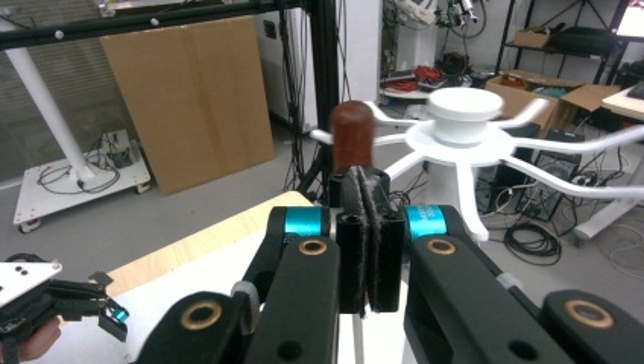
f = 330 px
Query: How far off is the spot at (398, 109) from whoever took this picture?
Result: 2.74 metres
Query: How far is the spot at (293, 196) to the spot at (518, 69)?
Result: 2.76 metres
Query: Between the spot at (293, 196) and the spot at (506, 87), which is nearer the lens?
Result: The spot at (293, 196)
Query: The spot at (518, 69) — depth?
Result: 2.75 metres
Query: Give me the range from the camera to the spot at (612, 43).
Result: 2.18 metres
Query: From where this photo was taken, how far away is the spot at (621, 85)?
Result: 2.27 metres
